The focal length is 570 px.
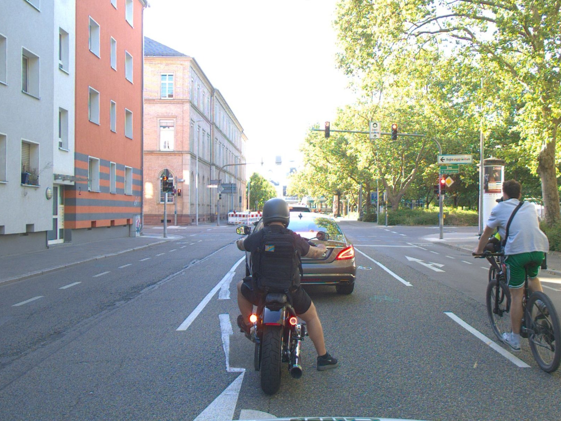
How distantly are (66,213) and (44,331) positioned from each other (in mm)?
15710

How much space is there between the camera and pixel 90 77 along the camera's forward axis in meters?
23.6

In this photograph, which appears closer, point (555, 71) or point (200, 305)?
point (200, 305)

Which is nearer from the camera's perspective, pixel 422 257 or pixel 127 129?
pixel 422 257

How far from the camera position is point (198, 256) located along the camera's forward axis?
1860 centimetres

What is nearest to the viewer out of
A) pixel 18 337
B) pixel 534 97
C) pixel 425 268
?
pixel 18 337

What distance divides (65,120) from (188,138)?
27.0 meters

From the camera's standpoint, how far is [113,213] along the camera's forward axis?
26.6m

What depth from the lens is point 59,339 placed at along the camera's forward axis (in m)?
7.13

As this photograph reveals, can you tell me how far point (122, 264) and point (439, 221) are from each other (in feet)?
131

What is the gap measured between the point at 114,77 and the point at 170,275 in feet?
51.7

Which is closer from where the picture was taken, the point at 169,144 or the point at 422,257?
the point at 422,257

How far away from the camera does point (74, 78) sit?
72.3ft

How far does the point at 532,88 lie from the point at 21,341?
56.0 feet

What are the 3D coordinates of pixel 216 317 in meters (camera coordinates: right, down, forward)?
(-0.92, 1.47, 8.21)

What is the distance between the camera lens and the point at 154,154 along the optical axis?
48.6m

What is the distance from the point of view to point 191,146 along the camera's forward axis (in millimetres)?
50747

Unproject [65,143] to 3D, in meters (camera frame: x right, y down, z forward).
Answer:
(-8.06, -2.40, 21.63)

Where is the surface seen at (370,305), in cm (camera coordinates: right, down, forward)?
(144, 144, 902)

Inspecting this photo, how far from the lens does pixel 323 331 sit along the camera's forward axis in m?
5.38

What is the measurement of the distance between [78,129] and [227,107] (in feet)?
160

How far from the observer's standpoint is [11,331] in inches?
296

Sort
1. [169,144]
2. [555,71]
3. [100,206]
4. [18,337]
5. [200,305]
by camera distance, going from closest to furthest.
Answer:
[18,337] → [200,305] → [555,71] → [100,206] → [169,144]
